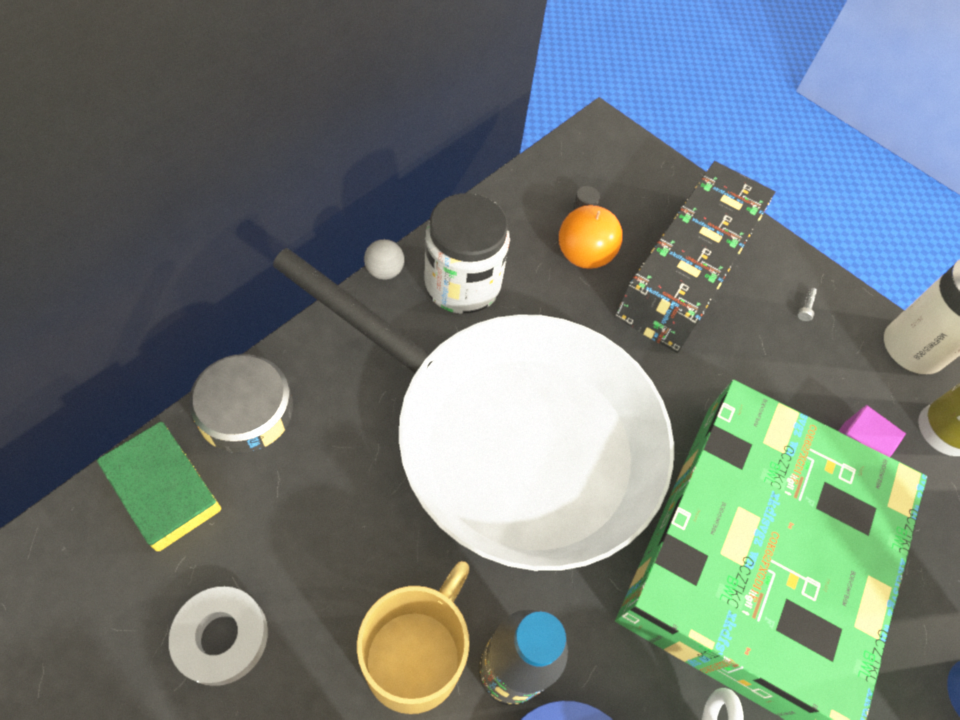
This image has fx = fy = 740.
How far does the cap at (x=586, y=197) sit from point (x=640, y=585)?
A) 105 mm
B) 167 mm
C) 265 mm
D) 420 mm
D
What's the distance from my viewpoint to the cap at (x=586, y=197)?
A) 806 mm
B) 1678 mm
A
What depth does the camera see the box at (x=778, y=559) at?
A) 586 mm
B) 1188 mm
C) 2409 mm
D) 4885 mm
A
what is distance of the jar at (x=465, y=252) to the camera
A) 359 mm
B) 663 mm
B
how far away is point (x=416, y=395) from the camera in this shot
A) 658 mm
B) 1320 mm
C) 329 mm
A
